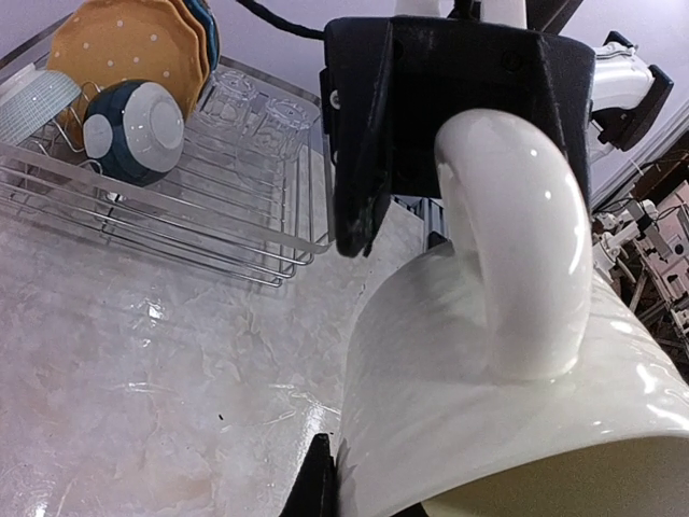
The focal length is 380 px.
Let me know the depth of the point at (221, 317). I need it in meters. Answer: Depth: 0.361 meters.
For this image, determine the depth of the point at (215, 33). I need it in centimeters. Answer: 37.6 centimeters.
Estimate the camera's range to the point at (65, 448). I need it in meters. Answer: Its depth is about 0.207 meters.
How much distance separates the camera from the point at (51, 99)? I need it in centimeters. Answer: Roughly 25.5 centimeters.
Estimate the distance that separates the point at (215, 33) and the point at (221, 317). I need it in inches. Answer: I get 12.7 inches.
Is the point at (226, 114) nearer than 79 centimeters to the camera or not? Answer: yes
